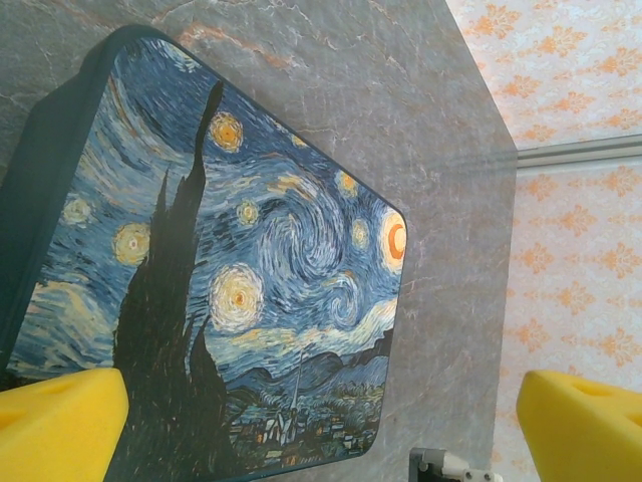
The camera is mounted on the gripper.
front-most of the point at (82,412), the point at (353,46)	The point at (82,412).
closer to camera (the point at (545,267) vs the point at (91,193))	The point at (91,193).
range to the point at (302,229)	6 in.
the point at (245,411) distance from lens	5 in.
the point at (302,229) to the point at (338,235) straight line	1 in.
